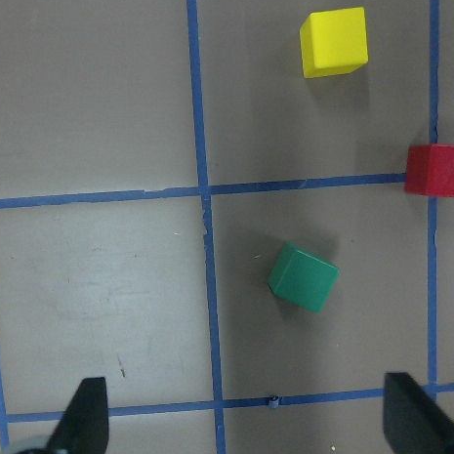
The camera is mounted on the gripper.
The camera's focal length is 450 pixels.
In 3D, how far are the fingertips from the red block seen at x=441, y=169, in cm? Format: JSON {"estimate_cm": 35.0}
